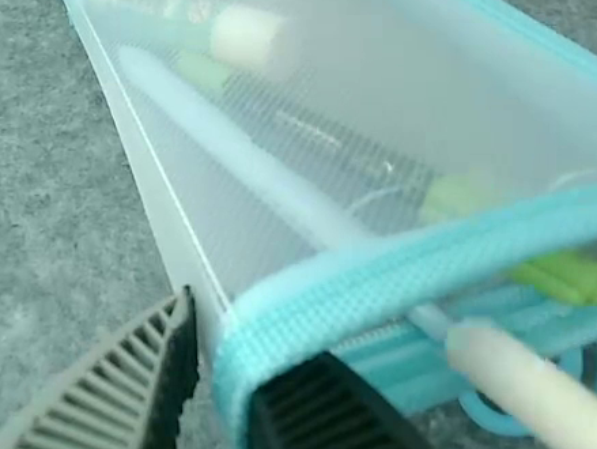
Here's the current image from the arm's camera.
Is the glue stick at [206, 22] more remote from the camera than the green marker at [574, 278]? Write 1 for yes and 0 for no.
1
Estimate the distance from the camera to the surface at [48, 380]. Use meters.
0.18 metres
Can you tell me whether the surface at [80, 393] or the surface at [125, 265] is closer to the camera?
the surface at [80, 393]
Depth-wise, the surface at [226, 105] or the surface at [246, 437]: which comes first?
the surface at [246, 437]
